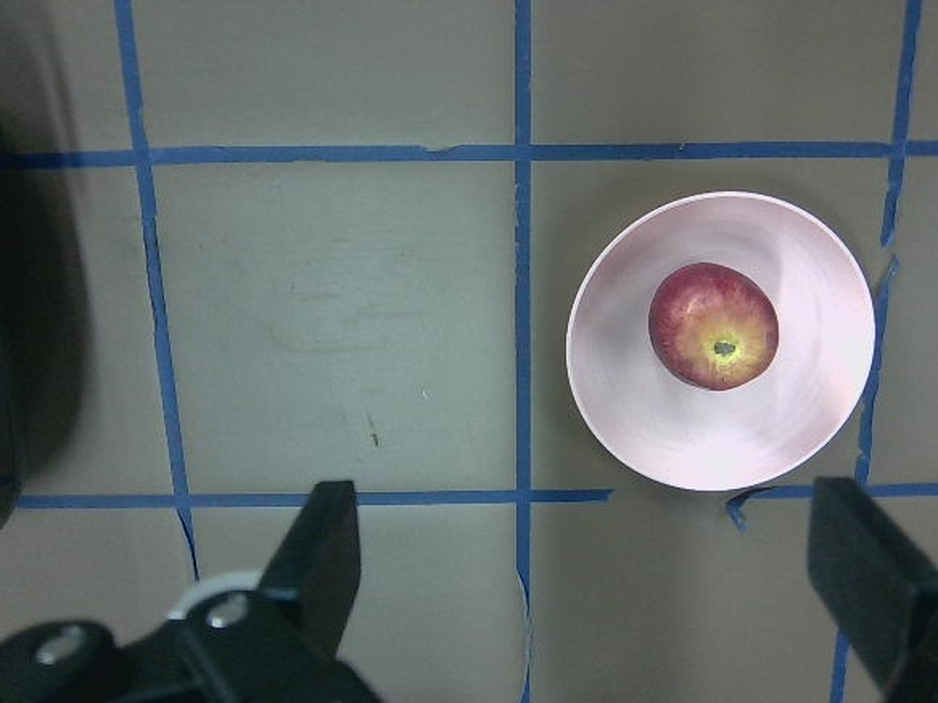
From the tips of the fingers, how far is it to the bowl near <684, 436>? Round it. 0.37 meters
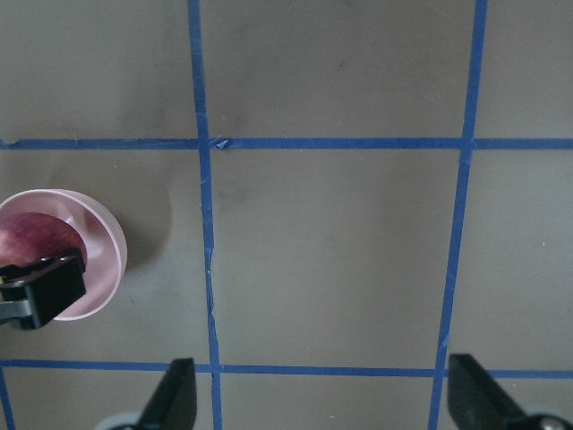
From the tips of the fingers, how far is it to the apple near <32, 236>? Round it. 0.28 meters
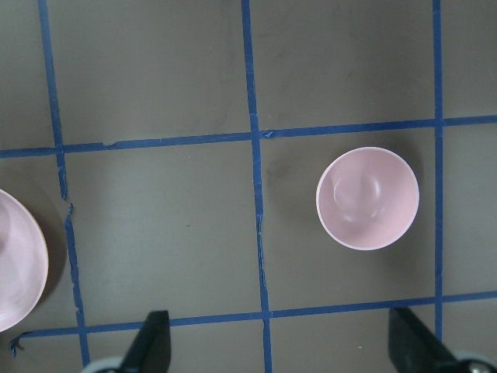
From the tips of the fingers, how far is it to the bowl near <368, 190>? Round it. 0.33 meters
